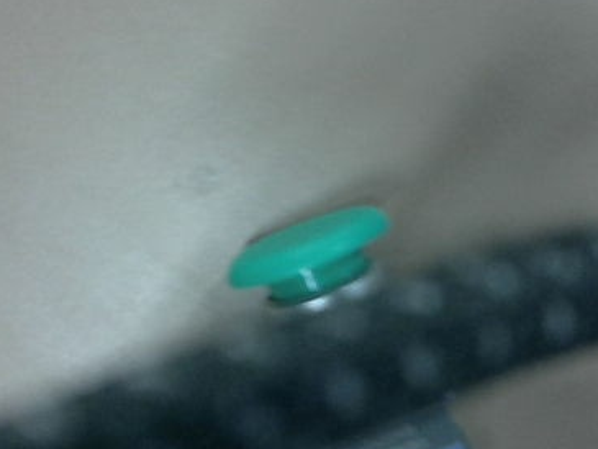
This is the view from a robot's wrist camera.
In this image, the depth of the spot at pixel (126, 308) is roughly 19.1 cm.
Seen from the camera, the spot at pixel (77, 7) lies at a depth of 18.8 cm.
Relative to the camera, the spot at pixel (305, 348) sits at a depth of 18.5 cm.
The range from the camera to the spot at pixel (138, 303) is 19.1 cm.
The real-world distance between the spot at pixel (40, 151) and the spot at pixel (126, 308) is approximately 4.4 cm.
